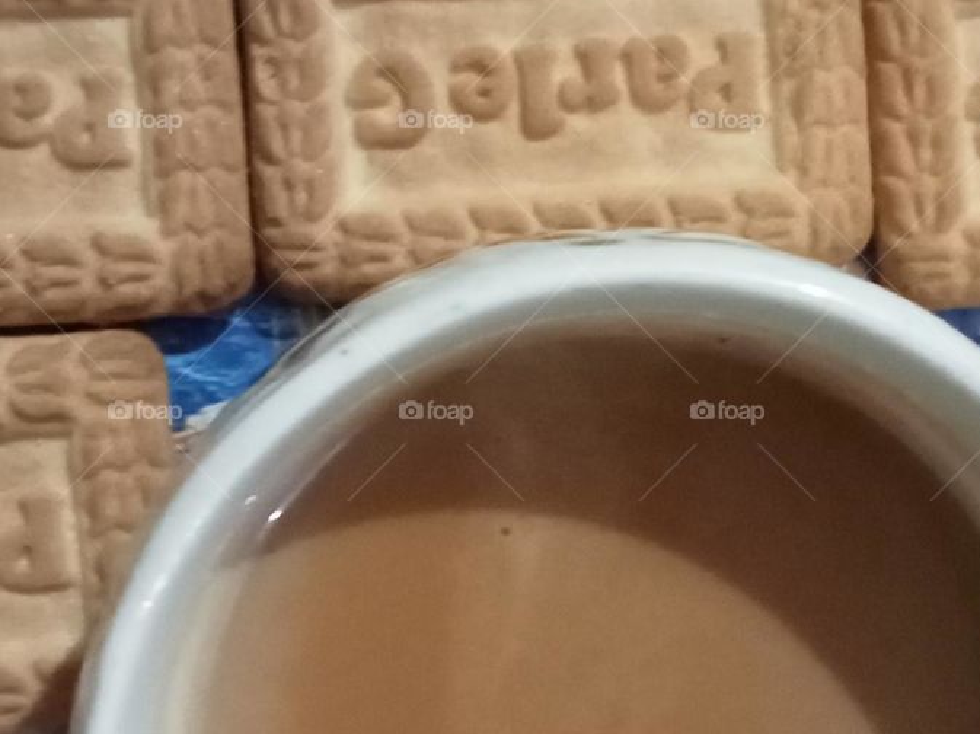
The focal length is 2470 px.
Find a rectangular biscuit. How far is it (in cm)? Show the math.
Location: (554, 76)
Endpoints: (252, 99), (861, 48)
Size in the image = √((861 − 252)² + (99 − 48)²) = 611 px
Physical size ≈ 6.0 cm
Distance from the camera = focal length × physical size ÷ size in the image = 2470 × 6.0 ÷ 611 = 24.3 cm
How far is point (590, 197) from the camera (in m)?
0.241
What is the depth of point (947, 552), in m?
0.218
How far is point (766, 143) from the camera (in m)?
0.245
